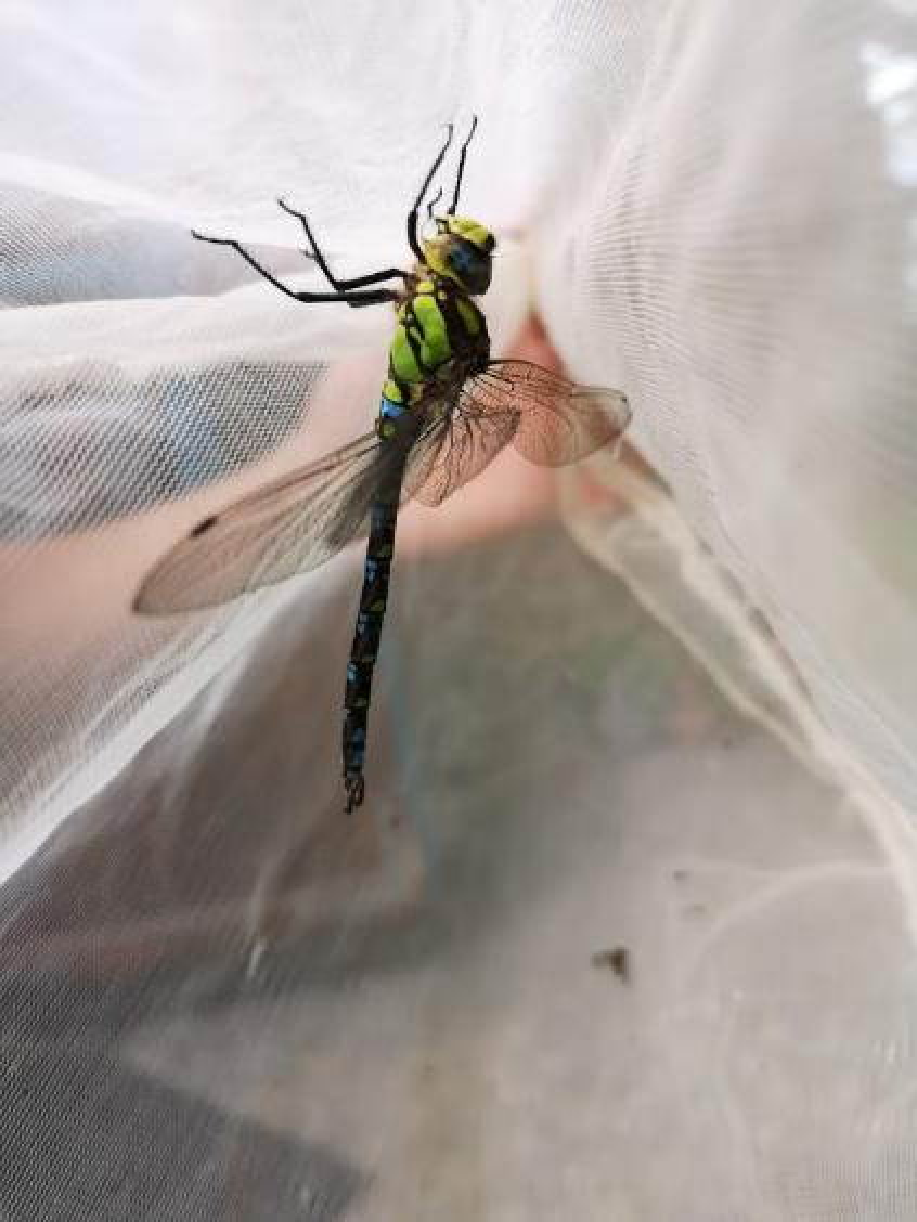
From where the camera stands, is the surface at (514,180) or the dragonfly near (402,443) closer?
The dragonfly near (402,443).
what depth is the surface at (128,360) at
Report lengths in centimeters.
20.4 cm.
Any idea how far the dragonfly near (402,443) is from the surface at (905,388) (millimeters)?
62 mm.
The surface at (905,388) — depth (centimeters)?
17.5 cm.
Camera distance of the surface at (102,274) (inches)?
8.3 in.
